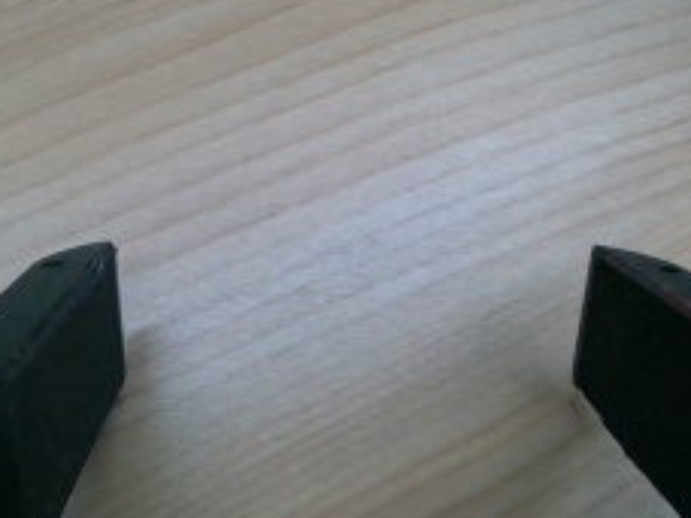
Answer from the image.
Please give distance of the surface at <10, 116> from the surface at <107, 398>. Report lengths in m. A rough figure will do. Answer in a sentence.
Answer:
The actual distance between the surface at <10, 116> and the surface at <107, 398> is close to 0.07 metres.
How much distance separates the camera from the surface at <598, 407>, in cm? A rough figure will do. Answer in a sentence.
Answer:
Along the camera's viewing axis, the surface at <598, 407> is 10 centimetres out.
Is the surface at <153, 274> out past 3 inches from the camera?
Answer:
yep
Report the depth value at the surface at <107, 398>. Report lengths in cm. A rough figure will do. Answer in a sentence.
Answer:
The surface at <107, 398> appears at a camera distance of 8 centimetres.
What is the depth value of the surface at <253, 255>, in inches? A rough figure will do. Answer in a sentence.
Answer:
The camera sees the surface at <253, 255> at a depth of 5 inches.
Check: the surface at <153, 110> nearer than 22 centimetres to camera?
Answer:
yep
